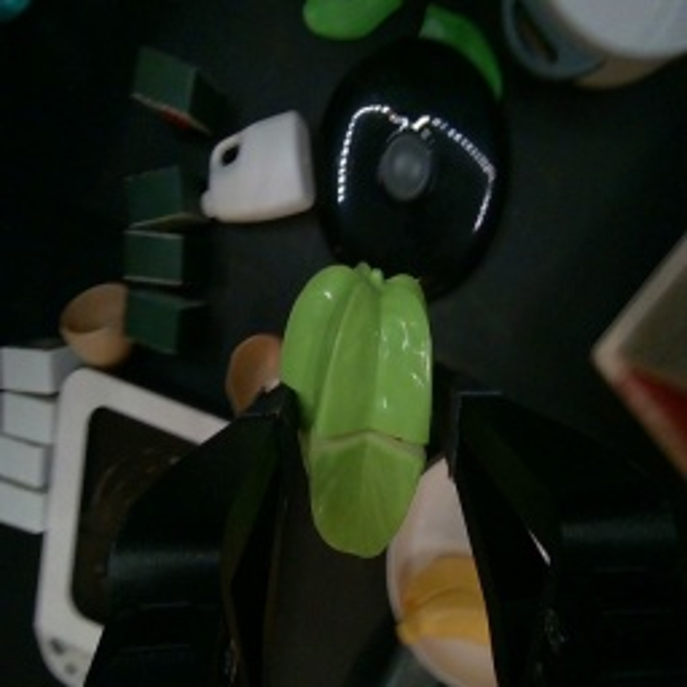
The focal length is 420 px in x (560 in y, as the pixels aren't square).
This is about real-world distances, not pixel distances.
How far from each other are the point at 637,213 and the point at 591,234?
27 millimetres

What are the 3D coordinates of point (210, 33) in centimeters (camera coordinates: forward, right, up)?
(27.5, -8.9, 15.2)

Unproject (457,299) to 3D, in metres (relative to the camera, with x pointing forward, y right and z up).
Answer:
(0.264, 0.070, 0.020)

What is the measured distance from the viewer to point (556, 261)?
25.4cm

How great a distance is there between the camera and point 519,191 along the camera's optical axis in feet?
0.83

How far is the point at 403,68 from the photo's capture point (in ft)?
0.81

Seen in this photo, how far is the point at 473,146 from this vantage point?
24.3 cm

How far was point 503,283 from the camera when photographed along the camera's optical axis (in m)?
0.26

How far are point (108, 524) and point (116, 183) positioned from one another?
172 millimetres

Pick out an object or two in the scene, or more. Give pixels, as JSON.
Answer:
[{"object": "green starfruit", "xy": [366, 411]}]

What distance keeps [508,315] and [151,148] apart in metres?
0.25

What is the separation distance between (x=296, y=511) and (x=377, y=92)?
202 millimetres

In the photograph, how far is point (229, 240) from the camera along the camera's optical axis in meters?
0.28

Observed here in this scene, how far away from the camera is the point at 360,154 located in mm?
253

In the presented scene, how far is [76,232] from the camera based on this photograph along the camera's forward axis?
29.8cm
